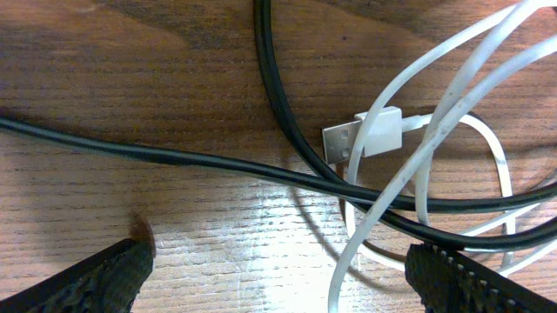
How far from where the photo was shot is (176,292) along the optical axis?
10.7cm

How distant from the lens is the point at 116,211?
9.2 cm

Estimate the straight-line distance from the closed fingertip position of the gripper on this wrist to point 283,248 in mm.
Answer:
12

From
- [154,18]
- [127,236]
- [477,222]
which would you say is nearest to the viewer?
[154,18]

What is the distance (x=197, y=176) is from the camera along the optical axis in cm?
9.2

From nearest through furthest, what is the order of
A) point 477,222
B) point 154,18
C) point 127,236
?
point 154,18 → point 127,236 → point 477,222

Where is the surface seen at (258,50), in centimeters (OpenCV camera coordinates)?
(-0.6, -3.0, 8.1)

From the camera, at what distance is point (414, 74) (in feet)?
0.29

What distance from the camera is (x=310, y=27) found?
8.1 centimetres

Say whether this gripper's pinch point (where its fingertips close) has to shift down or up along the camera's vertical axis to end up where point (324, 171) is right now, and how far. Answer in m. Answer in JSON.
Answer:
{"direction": "up", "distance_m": 0.029}

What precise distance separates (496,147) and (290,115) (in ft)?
0.26

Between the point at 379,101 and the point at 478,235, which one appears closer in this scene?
the point at 379,101

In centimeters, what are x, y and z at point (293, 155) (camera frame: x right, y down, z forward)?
(0.4, -0.1, 9.4)

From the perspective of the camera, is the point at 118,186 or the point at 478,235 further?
the point at 478,235

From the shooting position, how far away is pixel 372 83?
90 mm

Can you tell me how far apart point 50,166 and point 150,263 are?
0.04 metres

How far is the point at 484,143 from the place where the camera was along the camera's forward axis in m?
0.10

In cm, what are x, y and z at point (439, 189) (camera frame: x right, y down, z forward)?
(6.1, 1.2, 10.8)

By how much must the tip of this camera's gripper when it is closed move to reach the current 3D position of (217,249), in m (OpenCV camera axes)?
(-0.022, 0.000, 0.007)

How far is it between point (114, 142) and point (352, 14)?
80mm

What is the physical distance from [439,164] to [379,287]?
5.9 centimetres

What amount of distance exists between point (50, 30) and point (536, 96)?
154 mm

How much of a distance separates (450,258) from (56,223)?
120 millimetres

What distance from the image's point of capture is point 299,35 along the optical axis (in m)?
0.08

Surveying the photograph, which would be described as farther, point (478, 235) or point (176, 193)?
point (478, 235)

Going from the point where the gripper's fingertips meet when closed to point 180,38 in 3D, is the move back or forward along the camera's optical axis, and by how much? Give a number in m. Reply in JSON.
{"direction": "back", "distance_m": 0.018}

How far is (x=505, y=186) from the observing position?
111mm
